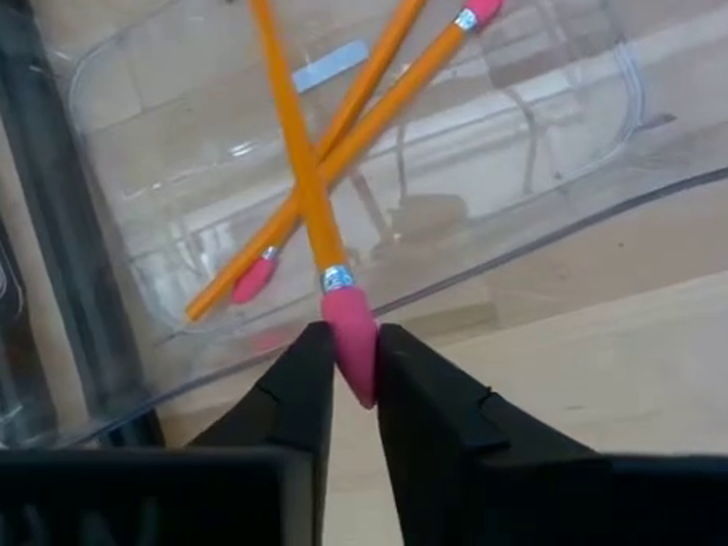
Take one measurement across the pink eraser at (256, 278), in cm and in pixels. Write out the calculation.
Physical span ≈ 2.8 cm
Endpoints: (233, 302), (275, 260)
Apparent span = √((275 - 233)² + (302 - 260)²) = 59 px
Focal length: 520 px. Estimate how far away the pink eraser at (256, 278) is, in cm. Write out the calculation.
Distance = focal length × physical span / apparent span = 520 × 2.8 / 59 = 24.7 cm
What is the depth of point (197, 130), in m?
0.239
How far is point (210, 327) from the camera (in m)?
0.244
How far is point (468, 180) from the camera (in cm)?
21.4
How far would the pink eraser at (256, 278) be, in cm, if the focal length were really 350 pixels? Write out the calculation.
Distance = focal length × physical span / apparent span = 350 × 2.8 / 59 = 16.6 cm
